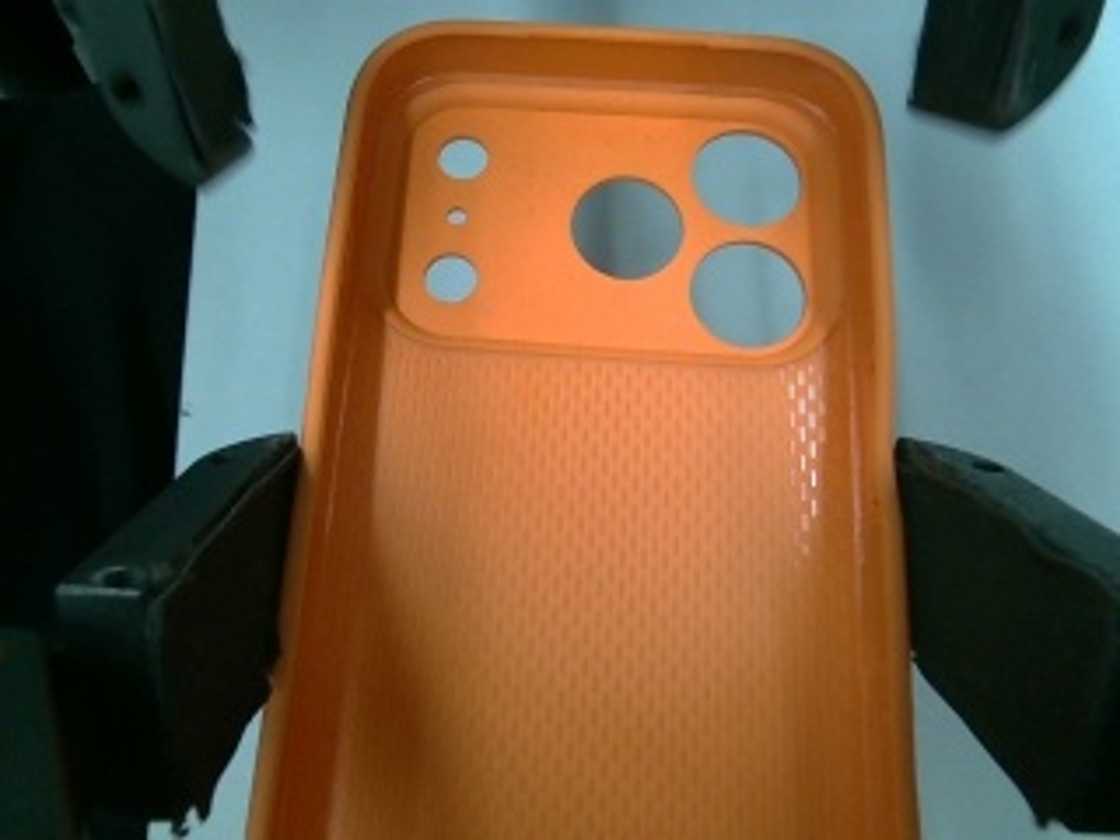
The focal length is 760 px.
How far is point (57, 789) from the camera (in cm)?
4.6
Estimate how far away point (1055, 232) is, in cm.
18.9
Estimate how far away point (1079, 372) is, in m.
0.179
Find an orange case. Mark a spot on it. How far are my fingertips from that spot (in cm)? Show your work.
Where the fingertips would meet: pixel (574, 464), depth ~ 11.2 cm
Orange case: pixel (614, 579), depth ~ 8.8 cm
Ahead = object depth - fingertip depth = 8.8 - 11.2 = -2.4 cm
Right of the fingertips ~ 0.3 cm
Down from the fingertips ~ 1.2 cm
Total distance = sqrt(ahead**2 + right**2 + down**2) = sqrt((-2.4)**2 + 0.3**2 + 1.2**2) = 2.7 cm
